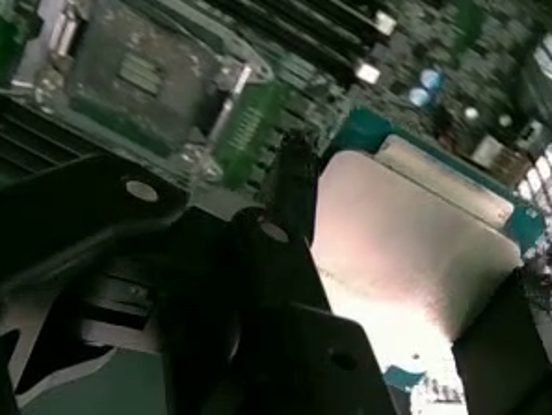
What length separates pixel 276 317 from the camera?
8.9 cm

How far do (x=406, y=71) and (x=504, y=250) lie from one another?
0.670 ft

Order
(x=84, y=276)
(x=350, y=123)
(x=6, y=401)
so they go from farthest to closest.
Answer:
(x=350, y=123) > (x=84, y=276) > (x=6, y=401)

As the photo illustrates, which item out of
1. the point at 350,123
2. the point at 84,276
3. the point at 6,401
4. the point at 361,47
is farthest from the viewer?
the point at 361,47

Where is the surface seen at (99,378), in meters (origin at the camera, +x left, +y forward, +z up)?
(0.074, 0.312, -0.072)

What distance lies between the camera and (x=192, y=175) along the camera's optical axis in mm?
369

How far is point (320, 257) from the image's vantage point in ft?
0.47

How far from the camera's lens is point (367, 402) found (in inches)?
3.10

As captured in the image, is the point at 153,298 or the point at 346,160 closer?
the point at 153,298

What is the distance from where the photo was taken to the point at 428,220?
139 millimetres

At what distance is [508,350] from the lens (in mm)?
134

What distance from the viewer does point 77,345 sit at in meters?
0.10

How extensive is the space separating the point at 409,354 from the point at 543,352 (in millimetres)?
35

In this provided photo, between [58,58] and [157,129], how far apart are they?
0.05 m

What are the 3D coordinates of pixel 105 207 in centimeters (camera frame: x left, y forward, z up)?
(2.3, 10.3, 0.0)

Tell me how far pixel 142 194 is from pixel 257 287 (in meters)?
0.03

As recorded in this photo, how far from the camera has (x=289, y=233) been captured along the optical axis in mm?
113

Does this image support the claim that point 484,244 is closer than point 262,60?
Yes

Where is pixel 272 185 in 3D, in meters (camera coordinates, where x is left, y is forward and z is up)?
(0.000, 0.134, 0.004)

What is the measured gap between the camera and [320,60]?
0.34m

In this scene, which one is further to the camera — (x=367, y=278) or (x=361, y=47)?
(x=361, y=47)

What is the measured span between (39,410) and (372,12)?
0.687 feet

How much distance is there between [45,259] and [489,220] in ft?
0.27
